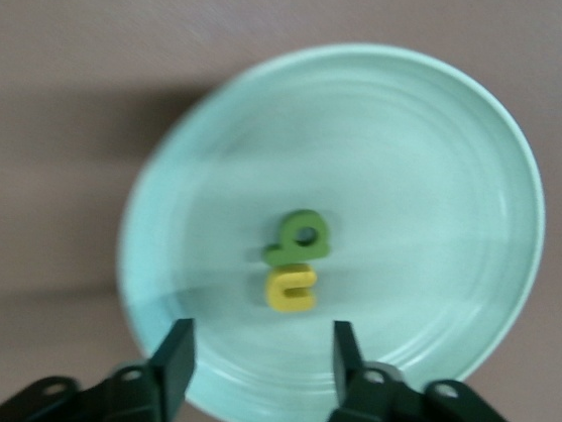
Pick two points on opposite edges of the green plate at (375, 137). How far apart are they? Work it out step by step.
Real size: about 19.7 cm
Opposite edges: (127, 313), (531, 154)
Apparent size = sqrt((531 - 127)^2 + (313 - 154)^2) = 434 px
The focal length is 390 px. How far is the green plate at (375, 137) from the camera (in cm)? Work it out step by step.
Depth = focal length * real size / apparent size = 390 * 19.7 / 434 = 17.7 cm
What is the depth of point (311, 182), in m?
0.188
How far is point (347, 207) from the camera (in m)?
0.196
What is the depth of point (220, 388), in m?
0.200
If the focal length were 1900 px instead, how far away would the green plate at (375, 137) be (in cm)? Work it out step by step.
Depth = focal length * real size / apparent size = 1900 * 19.7 / 434 = 86.2 cm
